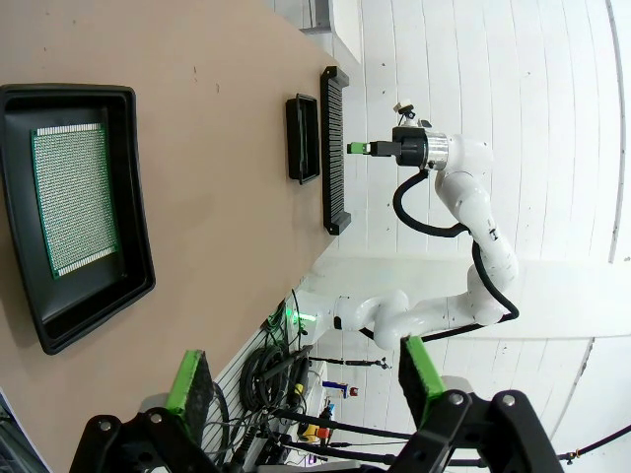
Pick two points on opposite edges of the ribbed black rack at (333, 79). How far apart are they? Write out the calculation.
True size ≈ 47.6 cm
Opposite edges: (334, 66), (336, 234)
Apparent size = √((336 - 334)² + (234 - 66)²) = 168 px
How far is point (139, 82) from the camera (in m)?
0.306
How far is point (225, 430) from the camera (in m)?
0.759
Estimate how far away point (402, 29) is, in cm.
186.7
